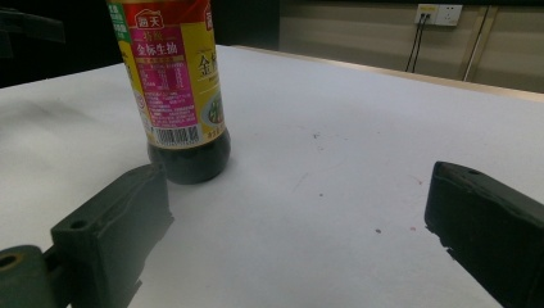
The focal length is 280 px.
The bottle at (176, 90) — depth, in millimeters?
178 millimeters.
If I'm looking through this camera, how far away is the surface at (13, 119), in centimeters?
34.4 centimeters.
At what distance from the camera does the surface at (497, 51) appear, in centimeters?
118.5 centimeters.
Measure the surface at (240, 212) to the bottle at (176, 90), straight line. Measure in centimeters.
9.3 centimeters.
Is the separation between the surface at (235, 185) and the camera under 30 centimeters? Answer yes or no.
Yes.
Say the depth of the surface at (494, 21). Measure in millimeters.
1144 millimeters.
